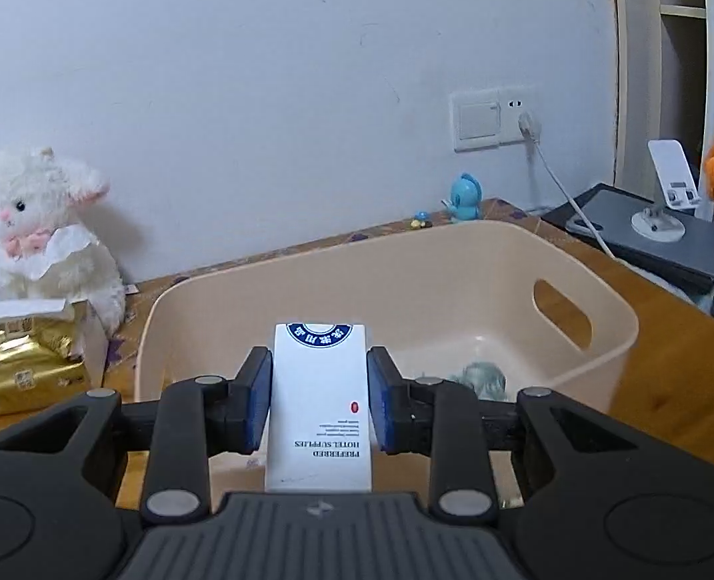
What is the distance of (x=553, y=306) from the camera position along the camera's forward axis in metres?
0.493

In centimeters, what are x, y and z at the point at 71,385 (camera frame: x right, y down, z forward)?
(-25.7, 9.4, 39.7)

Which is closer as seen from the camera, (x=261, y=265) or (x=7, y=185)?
(x=261, y=265)

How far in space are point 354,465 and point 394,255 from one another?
11.48 inches

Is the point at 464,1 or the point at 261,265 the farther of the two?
the point at 464,1

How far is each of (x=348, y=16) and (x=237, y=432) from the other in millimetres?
602

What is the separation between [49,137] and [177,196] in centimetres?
18.1

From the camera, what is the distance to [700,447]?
0.302m

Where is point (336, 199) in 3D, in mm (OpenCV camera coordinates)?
(-28, -124, 679)

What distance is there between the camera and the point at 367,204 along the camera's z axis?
701mm

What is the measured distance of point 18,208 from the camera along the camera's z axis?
42.3 centimetres

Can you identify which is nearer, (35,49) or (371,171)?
(35,49)

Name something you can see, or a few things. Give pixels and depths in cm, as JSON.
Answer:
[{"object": "gold packet", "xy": [23, 371], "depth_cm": 37.9}, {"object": "white stand", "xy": [673, 181], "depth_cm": 62.1}, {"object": "small white box", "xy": [318, 405], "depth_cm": 13.1}, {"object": "beige plastic bin", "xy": [460, 271], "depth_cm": 42.6}, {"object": "blue toy", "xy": [465, 198], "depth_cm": 66.9}, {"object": "white plush lamb", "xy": [53, 231], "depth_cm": 45.1}]

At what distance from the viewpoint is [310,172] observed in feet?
2.120

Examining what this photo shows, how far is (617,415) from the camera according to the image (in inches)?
13.80

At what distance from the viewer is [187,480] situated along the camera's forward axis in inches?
2.66

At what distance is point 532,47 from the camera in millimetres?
692

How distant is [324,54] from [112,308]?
403mm
